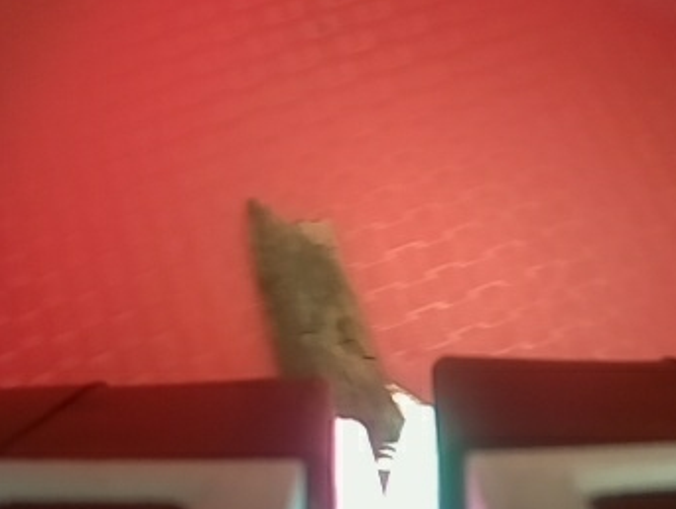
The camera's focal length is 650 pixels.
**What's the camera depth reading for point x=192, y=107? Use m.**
0.187 m

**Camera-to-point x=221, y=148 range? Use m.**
0.185 m

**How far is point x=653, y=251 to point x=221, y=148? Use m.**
0.123 m

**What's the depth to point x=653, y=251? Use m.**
0.174 m

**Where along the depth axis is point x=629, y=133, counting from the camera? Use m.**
0.179 m

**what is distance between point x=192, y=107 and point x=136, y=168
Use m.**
0.024 m

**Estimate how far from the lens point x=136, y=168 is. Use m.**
0.185 m

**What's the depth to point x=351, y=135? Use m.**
0.183 m

